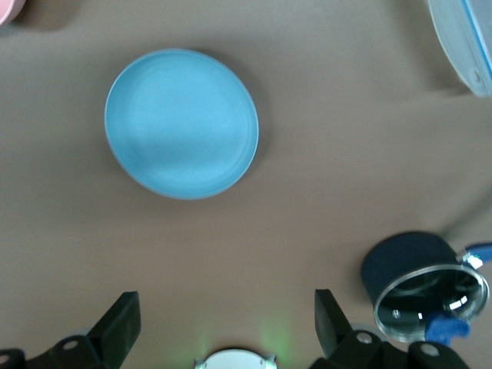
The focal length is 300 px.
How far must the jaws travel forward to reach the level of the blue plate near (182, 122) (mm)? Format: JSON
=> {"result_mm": 255}
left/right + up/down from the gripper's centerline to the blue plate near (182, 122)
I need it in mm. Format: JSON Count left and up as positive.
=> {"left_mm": 75, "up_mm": 117}
